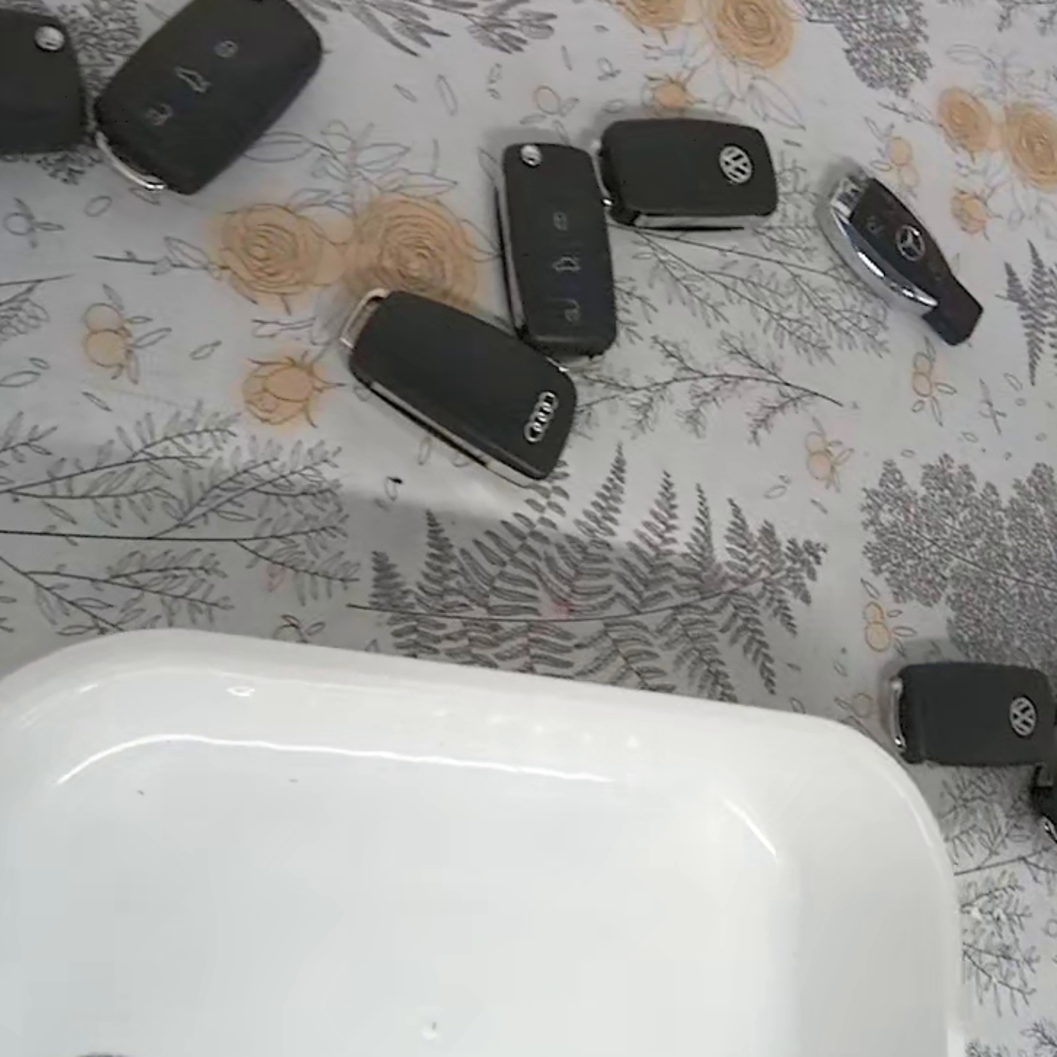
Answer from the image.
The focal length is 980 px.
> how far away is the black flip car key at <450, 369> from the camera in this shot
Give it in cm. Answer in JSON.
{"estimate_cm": 28}
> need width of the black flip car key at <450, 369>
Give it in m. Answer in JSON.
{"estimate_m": 0.03}
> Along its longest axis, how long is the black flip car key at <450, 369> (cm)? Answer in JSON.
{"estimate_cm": 7}
